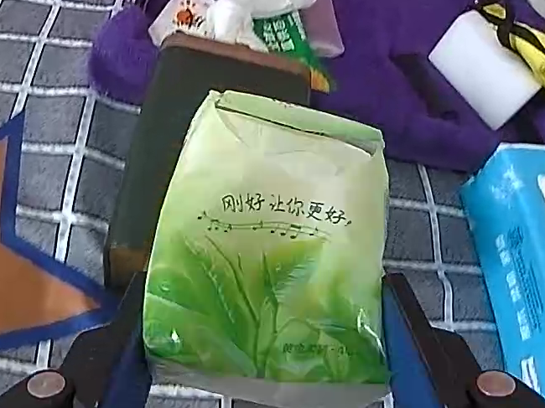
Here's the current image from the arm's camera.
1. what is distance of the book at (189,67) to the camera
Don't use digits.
Twenty-four centimetres
